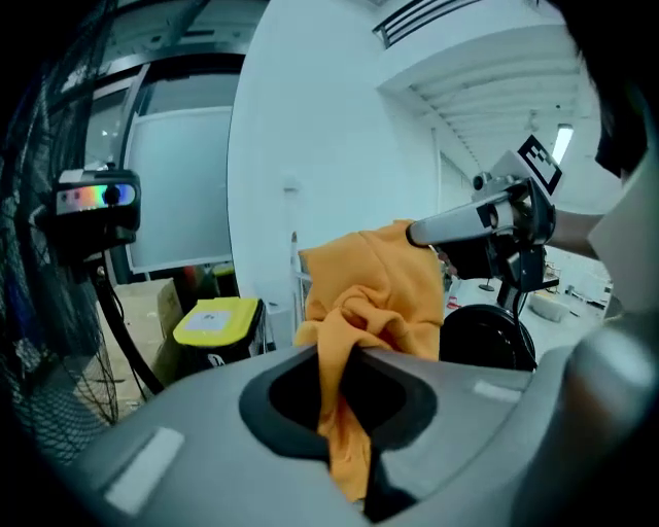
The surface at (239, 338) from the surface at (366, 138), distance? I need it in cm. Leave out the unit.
155.6
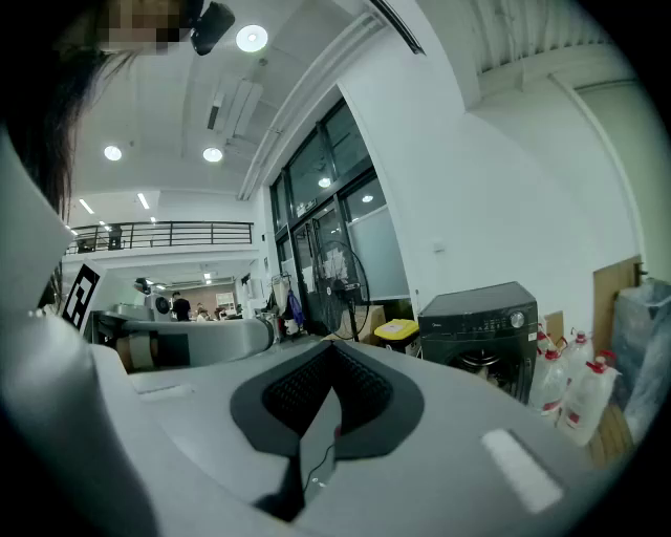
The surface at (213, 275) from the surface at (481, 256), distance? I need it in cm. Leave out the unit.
676.1
